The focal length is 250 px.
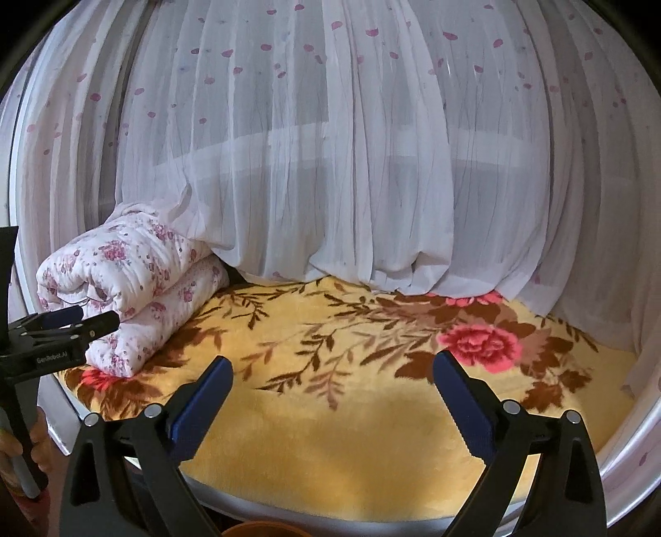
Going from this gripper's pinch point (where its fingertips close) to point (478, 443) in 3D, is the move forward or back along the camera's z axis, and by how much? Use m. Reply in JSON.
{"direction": "back", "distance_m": 0.066}

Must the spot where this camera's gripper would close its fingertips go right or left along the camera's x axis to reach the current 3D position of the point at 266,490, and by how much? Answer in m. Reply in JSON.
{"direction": "left", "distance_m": 0.085}

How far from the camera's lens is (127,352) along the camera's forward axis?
39.4 centimetres

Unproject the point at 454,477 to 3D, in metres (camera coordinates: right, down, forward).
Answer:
(0.146, 0.230, 0.214)

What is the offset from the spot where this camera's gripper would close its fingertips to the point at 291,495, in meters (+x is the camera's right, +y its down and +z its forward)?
(-0.051, 0.218, 0.098)

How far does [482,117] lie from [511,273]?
0.475 m

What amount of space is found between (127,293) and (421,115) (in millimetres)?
827

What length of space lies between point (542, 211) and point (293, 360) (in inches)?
31.42

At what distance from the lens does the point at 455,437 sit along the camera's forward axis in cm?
27.5

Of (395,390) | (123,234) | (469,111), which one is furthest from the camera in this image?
(469,111)

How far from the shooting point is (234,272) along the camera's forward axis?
0.890 metres

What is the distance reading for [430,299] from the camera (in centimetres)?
69.9

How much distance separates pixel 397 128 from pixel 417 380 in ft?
2.044

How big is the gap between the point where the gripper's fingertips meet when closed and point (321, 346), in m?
0.416

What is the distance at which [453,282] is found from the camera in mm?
699

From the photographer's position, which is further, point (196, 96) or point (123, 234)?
point (196, 96)

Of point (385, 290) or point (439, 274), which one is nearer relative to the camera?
point (439, 274)

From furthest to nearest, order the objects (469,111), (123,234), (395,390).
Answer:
(469,111) > (123,234) > (395,390)

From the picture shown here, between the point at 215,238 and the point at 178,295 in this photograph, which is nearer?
the point at 178,295

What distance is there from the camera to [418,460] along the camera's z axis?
0.251 m

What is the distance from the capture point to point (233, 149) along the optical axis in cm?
61.3

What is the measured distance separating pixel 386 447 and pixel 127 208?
87.7 cm

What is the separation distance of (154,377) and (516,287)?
944 mm

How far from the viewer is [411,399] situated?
38.0cm

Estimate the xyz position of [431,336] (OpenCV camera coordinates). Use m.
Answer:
(0.222, 0.114, 0.538)

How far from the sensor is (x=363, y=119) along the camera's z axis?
0.567 metres

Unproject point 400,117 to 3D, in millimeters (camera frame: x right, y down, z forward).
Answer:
(183, -463, 565)
